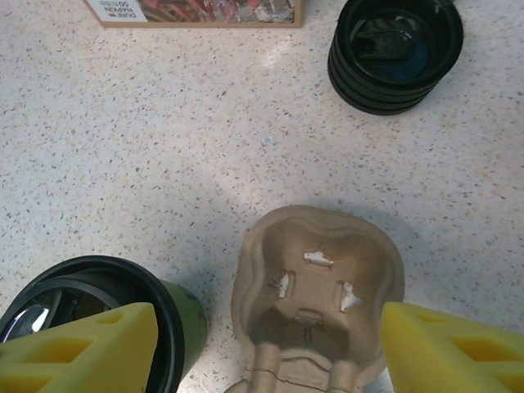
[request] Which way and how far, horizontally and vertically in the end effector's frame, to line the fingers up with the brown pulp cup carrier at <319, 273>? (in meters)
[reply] right 0.041; down 0.088
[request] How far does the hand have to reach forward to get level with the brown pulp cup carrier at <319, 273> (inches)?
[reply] 5.0
